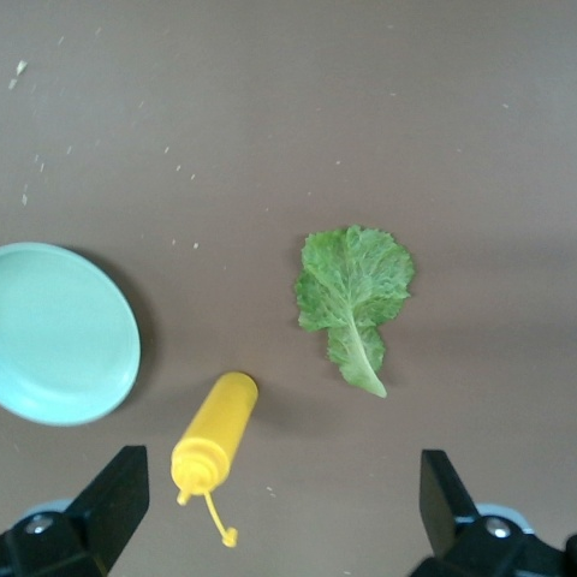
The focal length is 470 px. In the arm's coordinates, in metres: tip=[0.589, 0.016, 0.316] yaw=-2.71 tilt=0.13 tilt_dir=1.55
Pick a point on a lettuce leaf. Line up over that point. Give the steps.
Lettuce leaf: pixel (357, 273)
Spot straight below the gripper: (322, 281)
Error right in the picture ≈ 0.034 m
Error up in the picture ≈ 0.006 m
Picture right, in the arm's axes = (cos(yaw), sin(yaw)) = (cos(-2.71), sin(-2.71)) = (-0.908, -0.418)
Picture up, in the arm's axes = (-sin(yaw), cos(yaw)) = (0.418, -0.908)
Move = error right * picture right + error up * picture up = 0.034 * (-0.908, -0.418) + 0.006 * (0.418, -0.908) = (-0.028, -0.020) m
Goal = tip + move = (0.589, 0.016) + (-0.028, -0.020) = (0.561, -0.004) m
Length of the move = sqrt((-0.028)^2 + (-0.020)^2) = 0.034 m
Already lined up (within 0.02 m)? 0.034 >= 0.02, so no
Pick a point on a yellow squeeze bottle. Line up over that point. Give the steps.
Yellow squeeze bottle: pixel (204, 450)
Spot straight below the gripper: (322, 281)
Error right in the picture ≈ -0.089 m
Error up in the picture ≈ -0.111 m
Picture right, in the arm's axes = (cos(yaw), sin(yaw)) = (cos(-2.71), sin(-2.71)) = (-0.908, -0.418)
Picture up, in the arm's axes = (-sin(yaw), cos(yaw)) = (0.418, -0.908)
Move = error right * picture right + error up * picture up = -0.089 * (-0.908, -0.418) + (-0.111) * (0.418, -0.908) = (0.034, 0.138) m
Goal = tip + move = (0.589, 0.016) + (0.034, 0.138) = (0.623, 0.154) m
Length of the move = sqrt(0.034^2 + 0.138^2) = 0.142 m
Already lined up (within 0.02 m)? 0.142 >= 0.02, so no
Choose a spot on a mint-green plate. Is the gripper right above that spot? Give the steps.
Mint-green plate: pixel (47, 339)
Spot straight below the gripper: (322, 281)
Error right in the picture ≈ -0.301 m
Error up in the picture ≈ -0.071 m
Picture right, in the arm's axes = (cos(yaw), sin(yaw)) = (cos(-2.71), sin(-2.71)) = (-0.908, -0.418)
Picture up, in the arm's axes = (-sin(yaw), cos(yaw)) = (0.418, -0.908)
Move = error right * picture right + error up * picture up = -0.301 * (-0.908, -0.418) + (-0.071) * (0.418, -0.908) = (0.244, 0.190) m
Goal = tip + move = (0.589, 0.016) + (0.244, 0.190) = (0.833, 0.206) m
Length of the move = sqrt(0.244^2 + 0.190^2) = 0.309 m
Lined up (within 0.02 m)? 0.309 >= 0.02, so no
